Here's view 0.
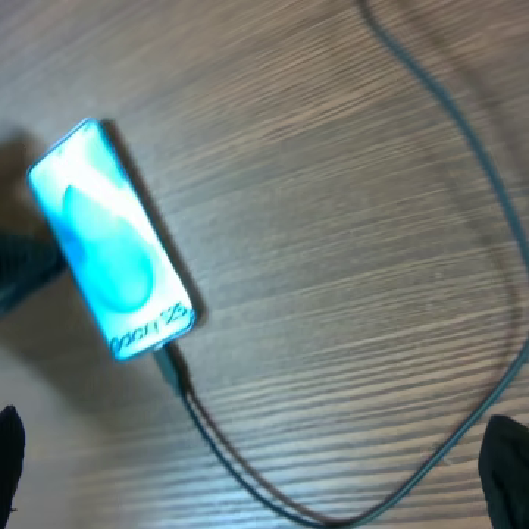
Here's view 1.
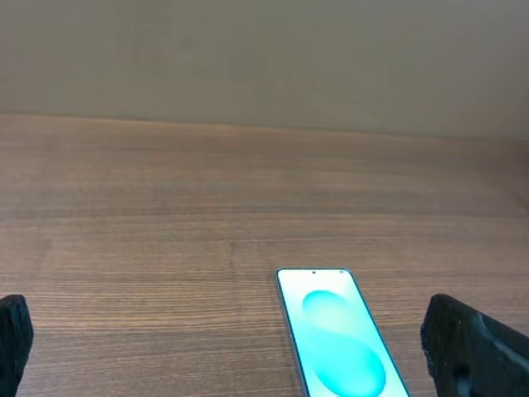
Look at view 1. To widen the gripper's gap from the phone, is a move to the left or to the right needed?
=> left
